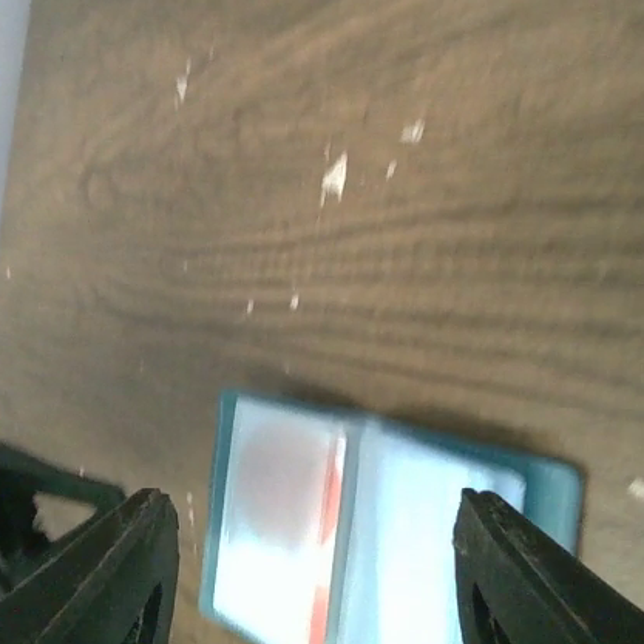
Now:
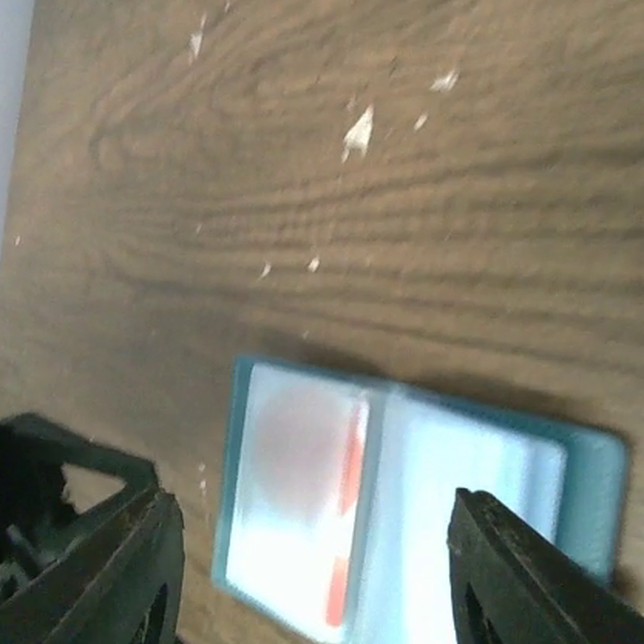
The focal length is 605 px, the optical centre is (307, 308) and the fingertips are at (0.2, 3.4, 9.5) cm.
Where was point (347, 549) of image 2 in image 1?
[327, 578]
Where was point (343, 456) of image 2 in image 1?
[323, 487]
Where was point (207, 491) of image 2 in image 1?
[195, 522]
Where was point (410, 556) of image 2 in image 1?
[385, 583]
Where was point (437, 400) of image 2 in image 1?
[410, 433]
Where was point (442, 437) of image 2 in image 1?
[413, 469]
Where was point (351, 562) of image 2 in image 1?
[331, 590]
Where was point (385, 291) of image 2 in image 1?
[361, 328]
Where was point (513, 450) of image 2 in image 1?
[478, 479]
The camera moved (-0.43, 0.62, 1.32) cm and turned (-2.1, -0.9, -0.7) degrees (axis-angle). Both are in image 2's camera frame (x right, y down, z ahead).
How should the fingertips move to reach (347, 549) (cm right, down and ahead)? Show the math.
Match in image 1: (327, 578)
Lens distortion: small
Corrected for the turn = (327, 578) rotated by (2.1, 0.9, 0.7) degrees = (333, 552)
Parallax in x = 333 - 347 = -14 px
Pixels from centre = 333 - 307 = 26 px
Depth = (focal length * move right - pixels from centre * move ahead) / parallax = (605 * (-0.43) - 26 * 1.32) / (-14) = (-260.15 - 34.32) / (-14) = -294.47 / (-14) = 21.0 cm
Right of the camera = (x - centre x) * depth / focal length = (347 - 307) * 21.0 / 605 = 1.4 cm
Down from the camera = (y - centre y) * depth / focal length = (549 - 308) * 21.0 / 605 = 8.4 cm
From the fingertips = (right, down, depth) - fingertips = (1.4, 8.4, 21.0) - (0.2, 3.4, 9.5) = (1.2, 5.0, 11.5) cm
Between the fingers? no
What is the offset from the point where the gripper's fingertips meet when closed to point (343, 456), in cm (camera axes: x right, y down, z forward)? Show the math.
Match in image 1: (323, 487)
Lens distortion: small
Corrected for the turn = (323, 487) rotated by (2.1, 0.9, 0.7) degrees = (330, 463)
Parallax in x = 330 - 343 = -13 px
Pixels from centre = 330 - 307 = 23 px
Depth = (focal length * move right - pixels from centre * move ahead) / parallax = (605 * (-0.43) - 23 * 1.32) / (-13) = (-260.15 - 30.36) / (-13) = -290.51 / (-13) = 22.3 cm
Right of the camera = (x - centre x) * depth / focal length = (343 - 307) * 22.3 / 605 = 1.3 cm
Down from the camera = (y - centre y) * depth / focal length = (456 - 308) * 22.3 / 605 = 5.5 cm
From the fingertips = (right, down, depth) - fingertips = (1.3, 5.5, 22.3) - (0.2, 3.4, 9.5) = (1.1, 2.1, 12.8) cm
Between the fingers? no
